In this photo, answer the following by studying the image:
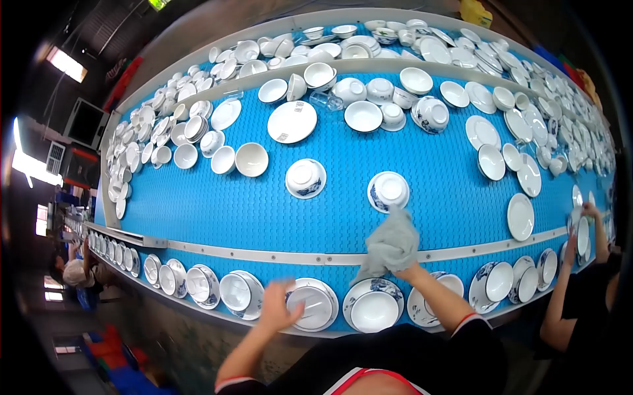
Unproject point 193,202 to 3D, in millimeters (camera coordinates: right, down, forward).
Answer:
(-464, 9, 653)

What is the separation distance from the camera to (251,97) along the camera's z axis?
0.685 metres

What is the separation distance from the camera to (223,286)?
50.1cm

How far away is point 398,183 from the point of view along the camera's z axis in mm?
479

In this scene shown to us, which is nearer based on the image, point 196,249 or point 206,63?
point 196,249

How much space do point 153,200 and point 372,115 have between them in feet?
3.186

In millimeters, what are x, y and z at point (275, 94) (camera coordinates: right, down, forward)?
(-149, -367, 631)

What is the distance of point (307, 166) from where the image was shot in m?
0.531

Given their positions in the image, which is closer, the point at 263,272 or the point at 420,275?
the point at 420,275

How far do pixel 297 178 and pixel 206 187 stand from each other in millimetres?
362

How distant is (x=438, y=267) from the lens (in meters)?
0.455

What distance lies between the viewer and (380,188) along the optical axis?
483 millimetres

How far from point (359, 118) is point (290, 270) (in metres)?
0.462

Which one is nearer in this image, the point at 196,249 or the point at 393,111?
the point at 393,111

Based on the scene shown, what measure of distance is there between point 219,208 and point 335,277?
0.424 meters

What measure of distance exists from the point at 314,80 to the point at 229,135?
0.358m

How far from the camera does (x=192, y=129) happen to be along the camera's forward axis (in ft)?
2.096

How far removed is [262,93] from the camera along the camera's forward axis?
2.069 feet

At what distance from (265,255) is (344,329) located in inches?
12.03

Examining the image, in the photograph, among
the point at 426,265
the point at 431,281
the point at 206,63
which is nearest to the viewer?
the point at 431,281

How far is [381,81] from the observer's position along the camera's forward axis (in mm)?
547

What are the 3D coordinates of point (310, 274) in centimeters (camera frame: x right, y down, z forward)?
(-2.3, 19.9, 52.0)

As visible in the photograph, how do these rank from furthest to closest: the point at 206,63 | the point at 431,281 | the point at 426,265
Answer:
1. the point at 206,63
2. the point at 426,265
3. the point at 431,281
